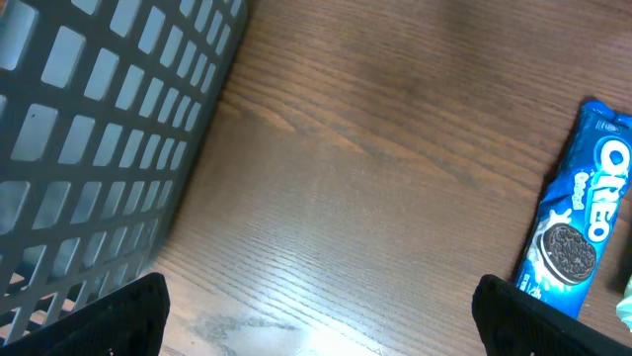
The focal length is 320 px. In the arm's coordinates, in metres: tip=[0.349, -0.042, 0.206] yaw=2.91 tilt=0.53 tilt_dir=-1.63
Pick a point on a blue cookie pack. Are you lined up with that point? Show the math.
Blue cookie pack: pixel (578, 208)
Where the gripper would land: (340, 228)
Gap right in the picture ~ 0.195 m
Gap up in the picture ~ 0.022 m
Picture right, in the arm's axes = (cos(yaw), sin(yaw)) = (cos(2.91), sin(2.91)) = (-0.973, 0.230)
Picture up, in the arm's axes = (-sin(yaw), cos(yaw)) = (-0.230, -0.973)
Move = gap right * picture right + gap up * picture up = 0.195 * (-0.973, 0.230) + 0.022 * (-0.230, -0.973) = (-0.195, 0.023) m
Target = tip + move = (0.349, -0.042) + (-0.195, 0.023) = (0.154, -0.019) m
Length of the move = sqrt((-0.195)**2 + 0.023**2) = 0.196 m
Lined up (within 0.02 m)? 0.196 >= 0.02, so no
